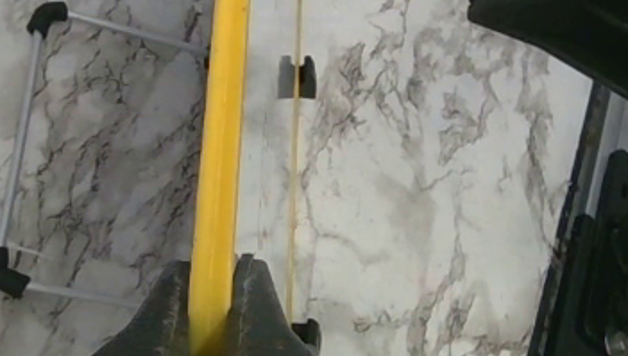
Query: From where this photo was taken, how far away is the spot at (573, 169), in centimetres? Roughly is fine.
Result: I'd say 64 cm.
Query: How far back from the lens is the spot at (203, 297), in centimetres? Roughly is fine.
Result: 11 cm.
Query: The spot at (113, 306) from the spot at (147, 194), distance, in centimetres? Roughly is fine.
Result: About 6 cm, straight-line.
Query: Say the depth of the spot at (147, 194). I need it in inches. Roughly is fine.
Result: Close to 16 in.
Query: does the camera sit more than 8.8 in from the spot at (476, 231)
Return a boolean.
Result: True
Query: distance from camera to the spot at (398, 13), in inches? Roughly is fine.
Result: The camera is 23 in from the spot at (398, 13).
